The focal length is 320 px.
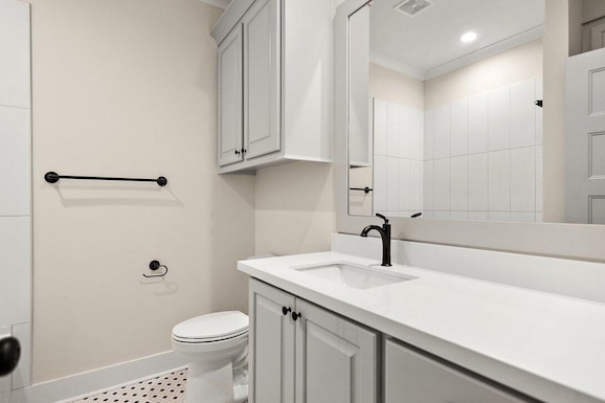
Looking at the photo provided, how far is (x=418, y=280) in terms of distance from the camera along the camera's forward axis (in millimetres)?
1099

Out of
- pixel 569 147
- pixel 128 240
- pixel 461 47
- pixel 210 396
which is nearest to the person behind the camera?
pixel 569 147

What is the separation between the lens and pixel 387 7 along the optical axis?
60.4 inches

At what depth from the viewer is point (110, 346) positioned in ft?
6.43

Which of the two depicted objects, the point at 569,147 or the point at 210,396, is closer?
the point at 569,147

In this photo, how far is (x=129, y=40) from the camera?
206 centimetres

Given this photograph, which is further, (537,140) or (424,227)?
(424,227)

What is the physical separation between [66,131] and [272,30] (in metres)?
1.31

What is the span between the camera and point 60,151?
1836 millimetres

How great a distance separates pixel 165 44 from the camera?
7.17 ft

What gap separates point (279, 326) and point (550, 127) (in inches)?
42.9

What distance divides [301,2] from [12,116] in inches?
64.4

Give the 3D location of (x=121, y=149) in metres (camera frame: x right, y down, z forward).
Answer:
(-1.14, -0.33, 2.02)

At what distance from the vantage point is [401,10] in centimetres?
148

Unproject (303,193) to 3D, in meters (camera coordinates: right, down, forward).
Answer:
(0.00, -0.05, 2.01)

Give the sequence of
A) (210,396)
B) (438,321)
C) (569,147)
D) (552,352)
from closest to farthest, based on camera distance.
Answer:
(552,352)
(438,321)
(569,147)
(210,396)

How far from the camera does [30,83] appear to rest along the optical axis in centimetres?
176

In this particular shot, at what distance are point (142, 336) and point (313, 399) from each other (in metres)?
1.56

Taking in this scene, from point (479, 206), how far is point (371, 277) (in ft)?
1.61

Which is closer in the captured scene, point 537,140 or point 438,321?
point 438,321

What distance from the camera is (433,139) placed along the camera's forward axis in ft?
4.45

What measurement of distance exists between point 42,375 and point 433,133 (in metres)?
2.40

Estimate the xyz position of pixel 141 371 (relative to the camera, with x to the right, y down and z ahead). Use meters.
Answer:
(-1.04, 1.10, 2.04)
